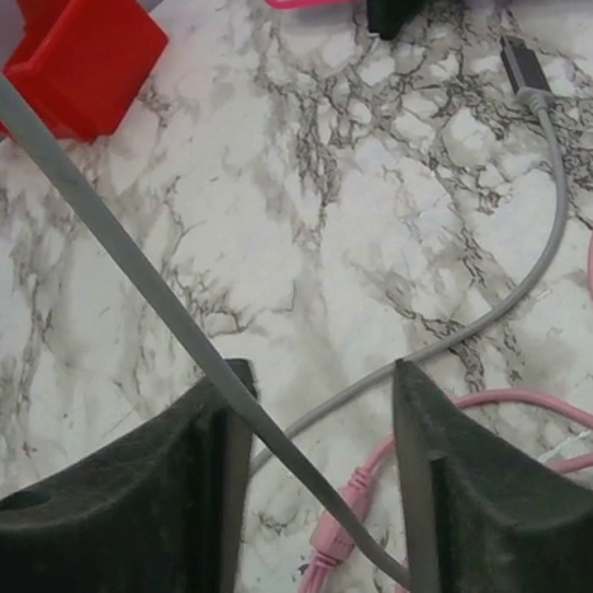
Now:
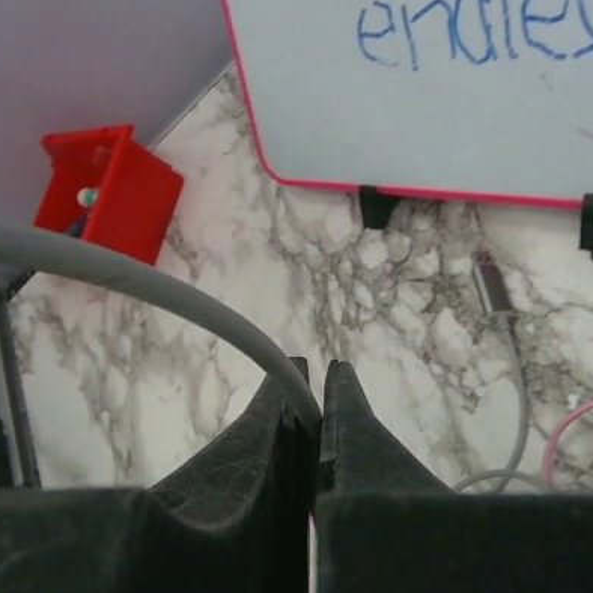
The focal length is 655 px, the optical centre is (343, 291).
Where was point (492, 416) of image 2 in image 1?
[518, 213]
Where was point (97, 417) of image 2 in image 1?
[22, 281]
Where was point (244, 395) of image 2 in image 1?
[199, 235]
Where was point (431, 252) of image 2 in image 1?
[449, 56]
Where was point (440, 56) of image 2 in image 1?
out of view
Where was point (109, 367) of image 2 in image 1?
[47, 229]
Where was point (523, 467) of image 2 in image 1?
[557, 266]
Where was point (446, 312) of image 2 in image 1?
[463, 112]
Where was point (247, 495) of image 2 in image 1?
on the gripper
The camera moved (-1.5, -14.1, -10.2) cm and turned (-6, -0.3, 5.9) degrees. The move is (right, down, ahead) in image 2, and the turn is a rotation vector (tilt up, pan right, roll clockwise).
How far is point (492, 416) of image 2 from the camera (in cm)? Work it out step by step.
Match in image 1: (518, 213)
Lens distortion: small
Without the rotation = (518, 213) rotated by (6, 0.3, -5.9) degrees = (512, 124)
Disparity in y = 124 - 416 = -292 px
Pixels from centre = 124 - 291 = -167 px
Depth = (focal length * move down - pixels from centre * move ahead) / disparity = (655 * (-14.1) - (-167) * (-10.2)) / (-292) = (-9235.5 - 1703.4) / (-292) = -10938.9 / (-292) = 37.5 cm
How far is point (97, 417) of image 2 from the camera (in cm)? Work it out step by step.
Match in image 1: (22, 281)
Lens distortion: small
Without the rotation = (22, 281) rotated by (6, 0.3, -5.9) degrees = (22, 245)
Disparity in y = 245 - 417 = -172 px
Pixels from centre = 245 - 291 = -46 px
Depth = (focal length * move down - pixels from centre * move ahead) / disparity = (655 * (-14.1) - (-46) * (-10.2)) / (-172) = (-9235.5 - 469.2) / (-172) = -9704.7 / (-172) = 56.4 cm
